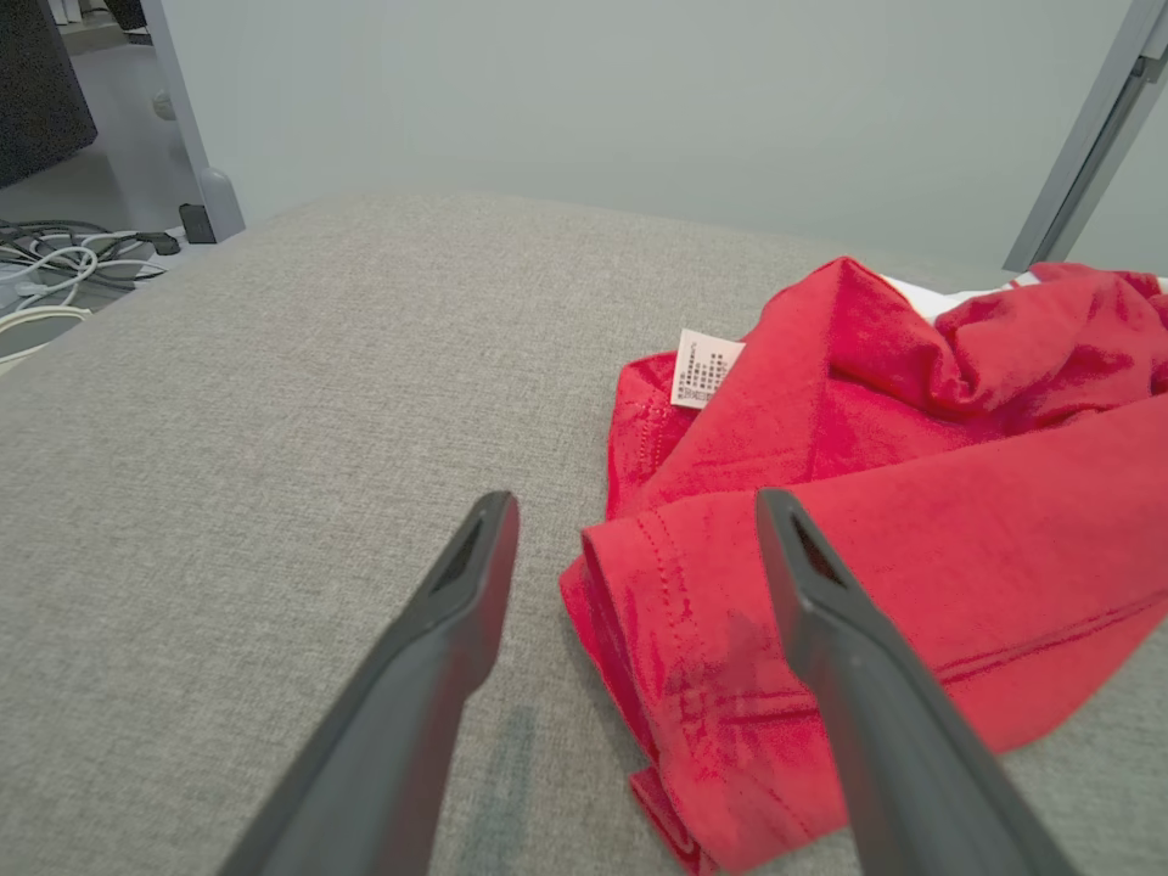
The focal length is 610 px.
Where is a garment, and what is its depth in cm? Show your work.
Pixel: (1033, 451)
Edge pixels: (849, 259), (1060, 722)
Span in the image = sqrt((1060 - 849)^2 + (722 - 259)^2) = 509 px
Physical span ≈ 15.0 cm
Distance from the camera = focal length * physical span / span in the image = 610 * 15.0 / 509 = 18.0 cm
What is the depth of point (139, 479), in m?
0.186
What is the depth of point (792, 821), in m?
0.119
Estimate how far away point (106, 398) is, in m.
0.216
